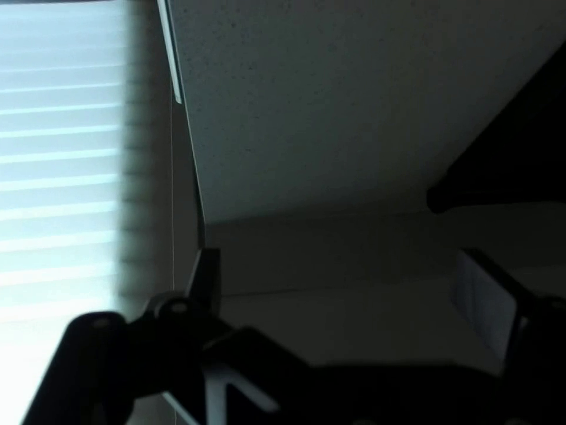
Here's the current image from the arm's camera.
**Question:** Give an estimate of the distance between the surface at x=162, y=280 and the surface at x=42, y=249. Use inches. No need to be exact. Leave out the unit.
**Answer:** 8

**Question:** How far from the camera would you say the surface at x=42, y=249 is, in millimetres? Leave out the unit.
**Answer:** 658

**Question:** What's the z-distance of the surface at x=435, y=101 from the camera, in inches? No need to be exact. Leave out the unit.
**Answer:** 16

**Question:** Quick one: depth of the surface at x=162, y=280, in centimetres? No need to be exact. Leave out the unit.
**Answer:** 67

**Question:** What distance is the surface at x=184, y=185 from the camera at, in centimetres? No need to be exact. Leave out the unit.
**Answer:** 66

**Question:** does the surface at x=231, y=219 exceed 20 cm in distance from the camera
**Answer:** yes

